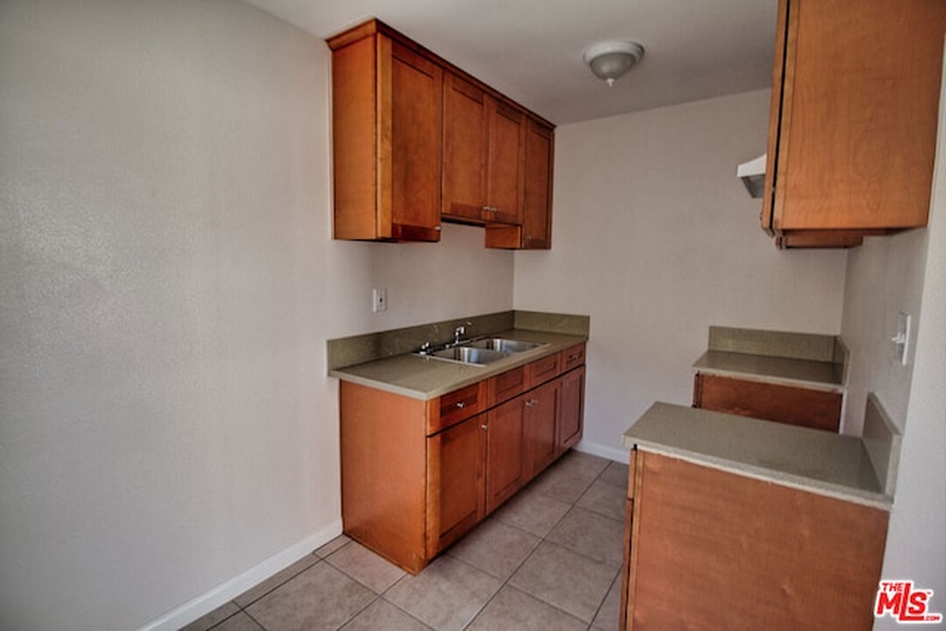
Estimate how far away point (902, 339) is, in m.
1.136
